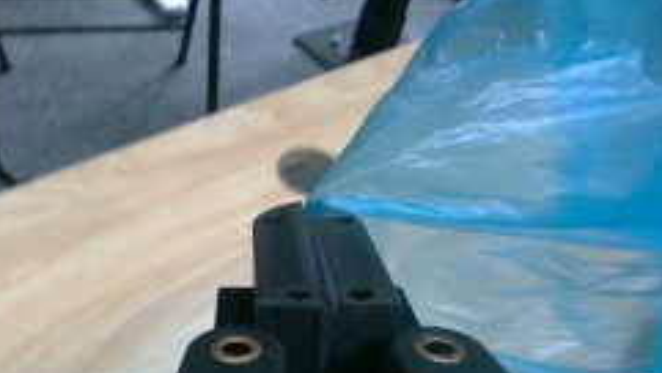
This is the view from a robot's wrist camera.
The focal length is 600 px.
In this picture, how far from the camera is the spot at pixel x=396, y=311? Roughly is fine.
8 centimetres

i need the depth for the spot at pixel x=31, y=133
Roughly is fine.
121 centimetres

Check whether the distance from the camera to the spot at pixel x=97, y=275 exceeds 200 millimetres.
yes

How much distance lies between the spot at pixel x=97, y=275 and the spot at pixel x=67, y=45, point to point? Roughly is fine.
129 centimetres

